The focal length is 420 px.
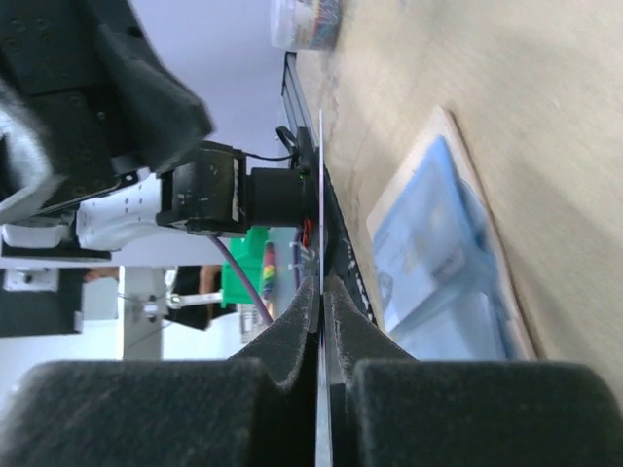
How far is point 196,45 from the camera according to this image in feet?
2.01

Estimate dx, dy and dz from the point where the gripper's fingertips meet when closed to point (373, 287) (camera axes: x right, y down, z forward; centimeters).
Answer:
(3.9, 2.0, 14.3)

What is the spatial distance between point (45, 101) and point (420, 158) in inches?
7.00

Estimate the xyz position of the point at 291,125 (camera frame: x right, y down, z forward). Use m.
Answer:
(-0.028, -0.155, 0.608)

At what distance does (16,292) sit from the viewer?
1140 millimetres

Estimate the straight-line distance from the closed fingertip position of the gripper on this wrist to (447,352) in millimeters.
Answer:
63

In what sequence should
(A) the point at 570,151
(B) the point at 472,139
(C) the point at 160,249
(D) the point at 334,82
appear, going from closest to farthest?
(A) the point at 570,151
(B) the point at 472,139
(D) the point at 334,82
(C) the point at 160,249

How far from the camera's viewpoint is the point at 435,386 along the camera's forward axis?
32 mm

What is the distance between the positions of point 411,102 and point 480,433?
220mm

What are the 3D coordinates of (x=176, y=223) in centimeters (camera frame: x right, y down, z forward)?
(-12.6, -0.9, 40.1)

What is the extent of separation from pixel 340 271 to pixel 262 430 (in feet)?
1.06

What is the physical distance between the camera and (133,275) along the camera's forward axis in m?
1.25

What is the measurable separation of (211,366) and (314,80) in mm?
473

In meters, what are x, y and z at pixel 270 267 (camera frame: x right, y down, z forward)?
(-0.072, 0.059, 0.744)

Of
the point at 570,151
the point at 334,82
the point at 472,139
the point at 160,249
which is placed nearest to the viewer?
the point at 570,151

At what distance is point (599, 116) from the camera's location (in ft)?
0.37

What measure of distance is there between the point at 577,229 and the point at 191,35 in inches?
23.87

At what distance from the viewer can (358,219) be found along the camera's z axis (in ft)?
1.05

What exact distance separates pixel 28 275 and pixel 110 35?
1182mm

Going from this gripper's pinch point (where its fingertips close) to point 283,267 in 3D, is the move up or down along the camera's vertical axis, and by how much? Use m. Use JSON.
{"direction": "down", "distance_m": 0.034}

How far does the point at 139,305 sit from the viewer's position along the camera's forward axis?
126.7cm

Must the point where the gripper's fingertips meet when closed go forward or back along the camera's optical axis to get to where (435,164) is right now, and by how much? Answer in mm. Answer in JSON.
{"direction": "forward", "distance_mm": 37}

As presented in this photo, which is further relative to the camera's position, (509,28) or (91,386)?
(509,28)

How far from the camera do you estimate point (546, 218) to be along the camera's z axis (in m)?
0.13

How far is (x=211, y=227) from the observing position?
0.40 meters

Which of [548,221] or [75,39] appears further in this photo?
[75,39]

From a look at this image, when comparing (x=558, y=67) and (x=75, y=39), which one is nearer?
(x=558, y=67)
